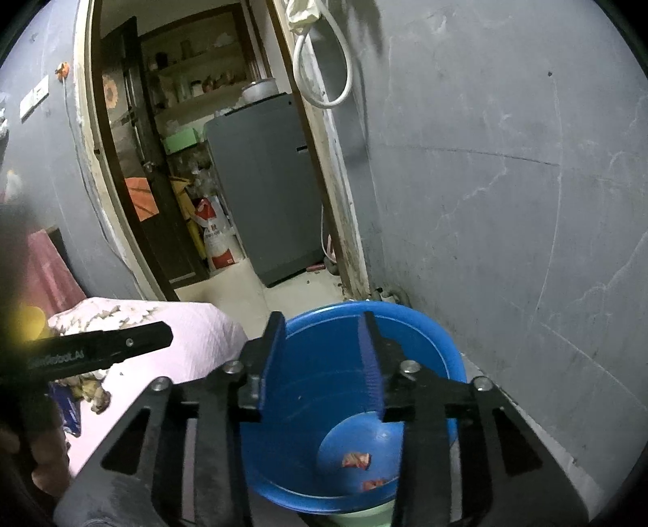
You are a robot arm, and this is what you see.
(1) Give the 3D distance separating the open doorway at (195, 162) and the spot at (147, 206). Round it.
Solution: Straight line: 18 inches.
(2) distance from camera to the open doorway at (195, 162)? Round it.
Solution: That's 58 inches.
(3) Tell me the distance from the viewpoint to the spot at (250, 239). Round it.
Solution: 43 inches from the camera.
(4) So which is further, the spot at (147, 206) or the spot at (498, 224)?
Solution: I'd go with the spot at (147, 206).
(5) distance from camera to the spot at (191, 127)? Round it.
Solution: That's 61 inches.
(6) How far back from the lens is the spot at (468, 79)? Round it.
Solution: Close to 12 inches.
